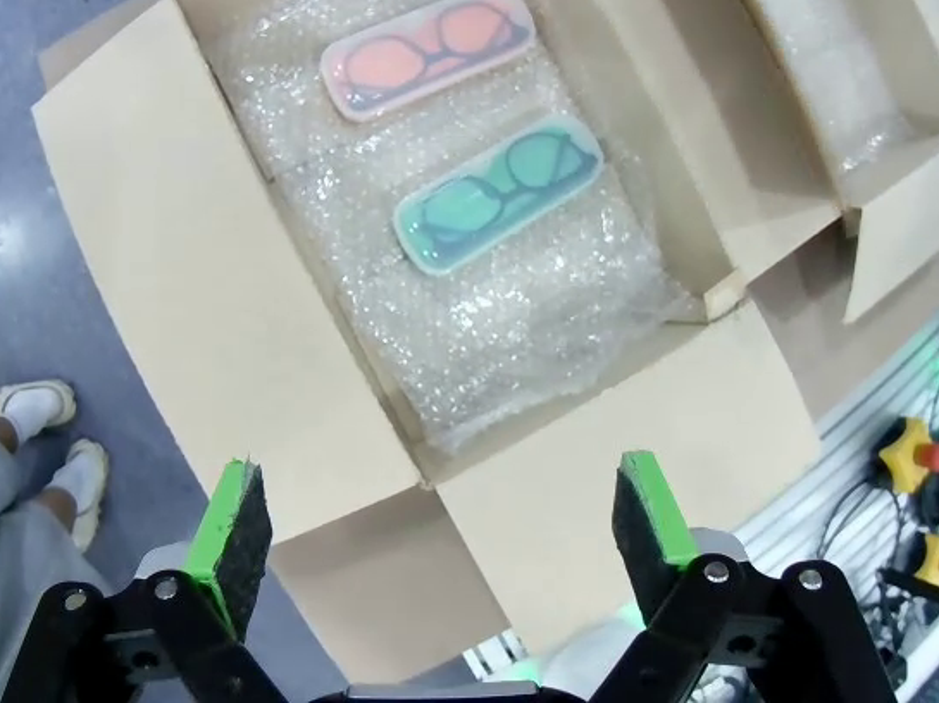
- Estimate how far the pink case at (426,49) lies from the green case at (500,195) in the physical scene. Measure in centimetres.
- The distance is about 12.3 centimetres.
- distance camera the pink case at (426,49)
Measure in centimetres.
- About 43.4 centimetres from the camera.
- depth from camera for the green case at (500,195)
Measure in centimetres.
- It's about 42.9 centimetres away.
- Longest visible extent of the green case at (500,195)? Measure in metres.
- Approximately 0.160 metres.
